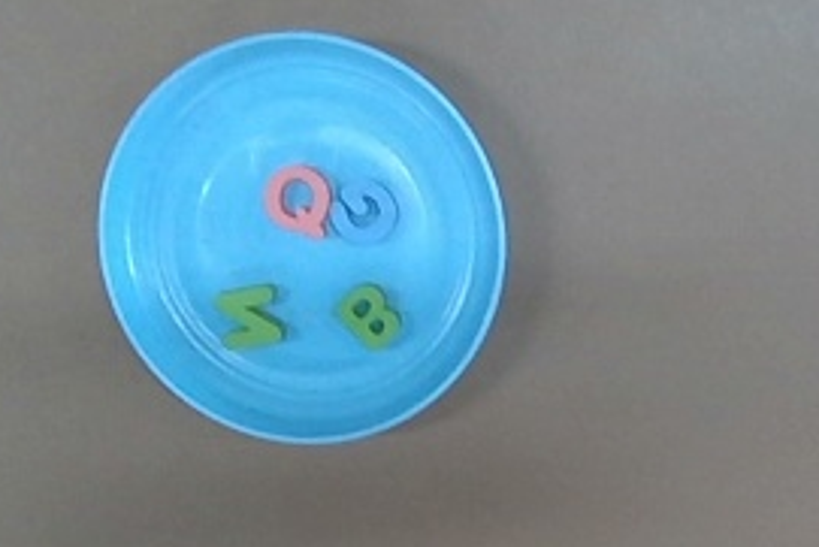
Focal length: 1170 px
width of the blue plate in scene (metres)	0.20
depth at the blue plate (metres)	0.58
